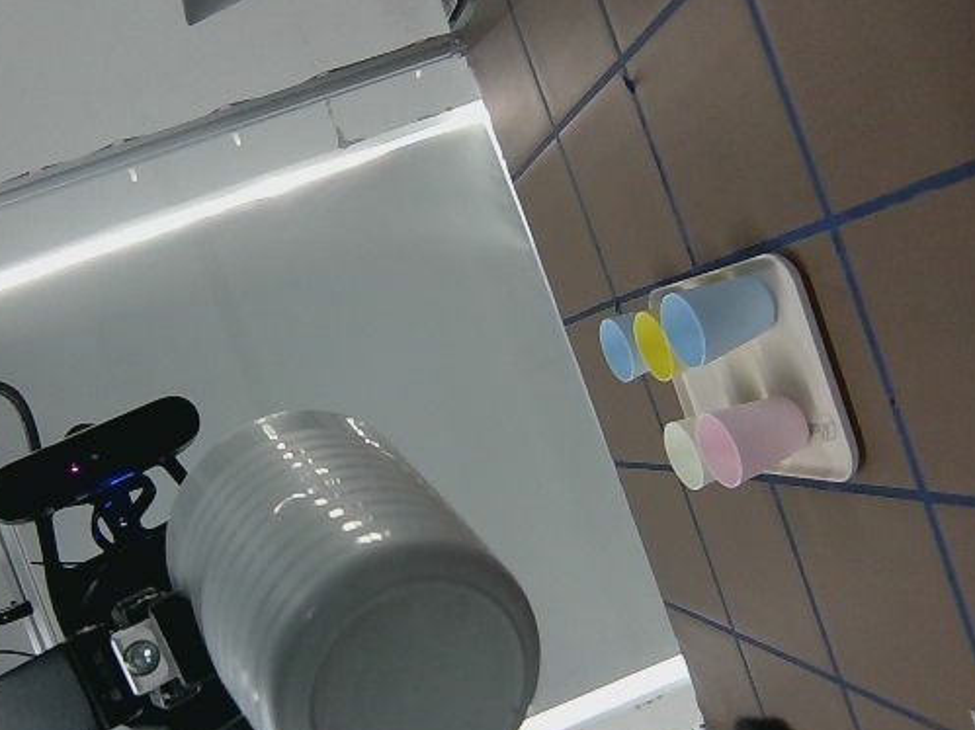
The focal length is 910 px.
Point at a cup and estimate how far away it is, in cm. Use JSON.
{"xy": [749, 440], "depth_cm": 85.4}
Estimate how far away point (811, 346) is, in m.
0.81
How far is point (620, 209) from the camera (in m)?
1.10
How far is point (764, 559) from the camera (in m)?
1.06
